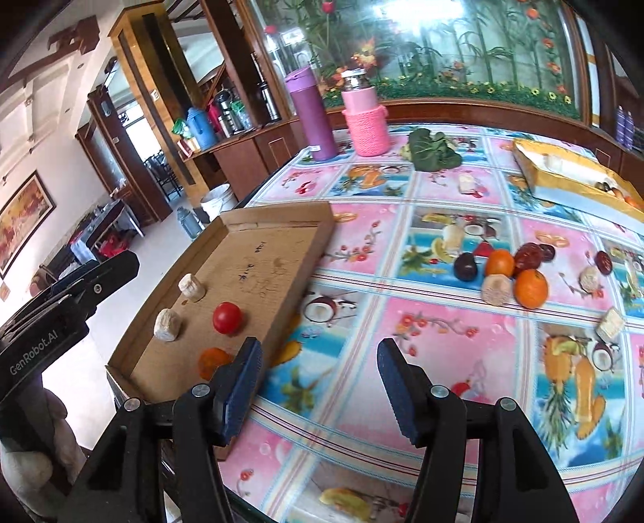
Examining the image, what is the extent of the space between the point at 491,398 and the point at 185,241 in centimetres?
267.0

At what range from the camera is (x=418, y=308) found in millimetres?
204

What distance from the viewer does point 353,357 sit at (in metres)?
0.192

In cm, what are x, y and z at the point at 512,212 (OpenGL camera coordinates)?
(25.3, 8.5, -24.0)

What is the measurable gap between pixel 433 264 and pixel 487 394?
138 mm

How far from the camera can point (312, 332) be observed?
22.0 cm

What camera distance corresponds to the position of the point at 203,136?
1.466 meters

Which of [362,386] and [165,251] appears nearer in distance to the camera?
[362,386]

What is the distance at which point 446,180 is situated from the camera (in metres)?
0.328

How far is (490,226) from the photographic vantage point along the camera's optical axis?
238mm

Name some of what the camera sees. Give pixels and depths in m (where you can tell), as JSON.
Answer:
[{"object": "flowered tablecloth", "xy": [442, 345], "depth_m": 0.173}, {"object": "yellow box", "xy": [563, 169]}]

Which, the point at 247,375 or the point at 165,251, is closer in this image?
the point at 247,375

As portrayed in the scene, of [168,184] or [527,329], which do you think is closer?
[527,329]

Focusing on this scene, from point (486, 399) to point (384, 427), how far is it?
7.8 cm

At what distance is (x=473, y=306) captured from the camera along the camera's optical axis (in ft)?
0.609

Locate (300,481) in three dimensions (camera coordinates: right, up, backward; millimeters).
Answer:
(-13, -144, -131)

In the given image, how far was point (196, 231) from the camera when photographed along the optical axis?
211.6 cm

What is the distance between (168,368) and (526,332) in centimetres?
36.1
